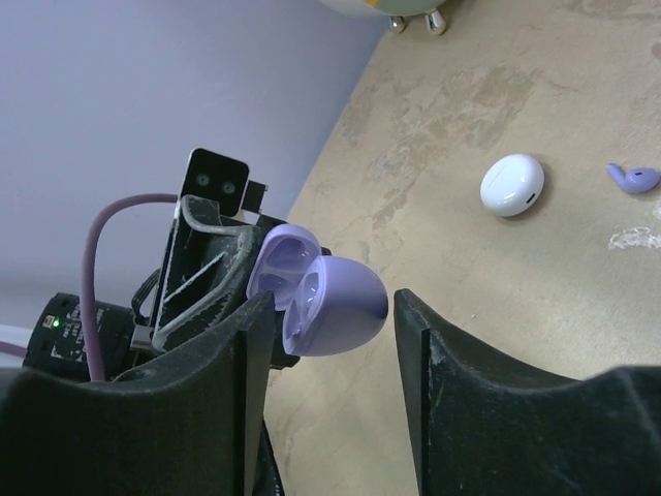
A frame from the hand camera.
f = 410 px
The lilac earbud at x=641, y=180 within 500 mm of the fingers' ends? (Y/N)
Y

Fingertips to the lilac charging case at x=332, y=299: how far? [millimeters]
20

